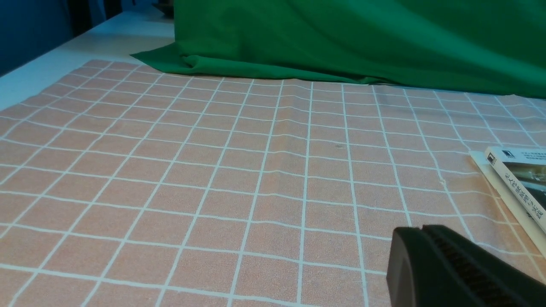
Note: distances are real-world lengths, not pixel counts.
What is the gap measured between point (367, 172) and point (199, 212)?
0.183 metres

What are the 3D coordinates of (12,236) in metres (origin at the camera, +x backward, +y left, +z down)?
(-0.306, 0.208, 0.062)

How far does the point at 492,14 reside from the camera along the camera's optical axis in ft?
1.794

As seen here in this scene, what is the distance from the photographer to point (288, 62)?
1.996ft

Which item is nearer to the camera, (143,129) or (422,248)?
(422,248)

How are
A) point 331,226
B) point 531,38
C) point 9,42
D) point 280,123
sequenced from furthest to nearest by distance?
1. point 9,42
2. point 531,38
3. point 280,123
4. point 331,226

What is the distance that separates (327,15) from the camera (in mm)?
559

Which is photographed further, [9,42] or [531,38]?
[9,42]

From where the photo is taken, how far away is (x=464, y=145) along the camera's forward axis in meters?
0.472

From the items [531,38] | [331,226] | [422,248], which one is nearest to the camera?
[422,248]

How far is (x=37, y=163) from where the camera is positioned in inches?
15.31

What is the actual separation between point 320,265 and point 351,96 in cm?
33.3

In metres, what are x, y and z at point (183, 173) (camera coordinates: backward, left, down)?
(-0.391, 0.092, 0.016)

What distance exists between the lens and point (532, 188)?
358mm

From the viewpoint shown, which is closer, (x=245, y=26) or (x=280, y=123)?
(x=280, y=123)

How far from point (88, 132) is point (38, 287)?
0.217 metres

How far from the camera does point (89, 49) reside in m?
0.665

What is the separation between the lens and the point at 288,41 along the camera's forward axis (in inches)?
23.22

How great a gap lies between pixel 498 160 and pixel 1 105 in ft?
1.917

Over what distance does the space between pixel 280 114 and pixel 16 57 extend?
1.811ft

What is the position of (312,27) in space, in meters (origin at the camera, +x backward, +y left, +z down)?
(-0.576, -0.056, -0.195)

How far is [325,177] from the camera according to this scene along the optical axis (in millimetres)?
401

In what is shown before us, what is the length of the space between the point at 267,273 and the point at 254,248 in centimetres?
2.7
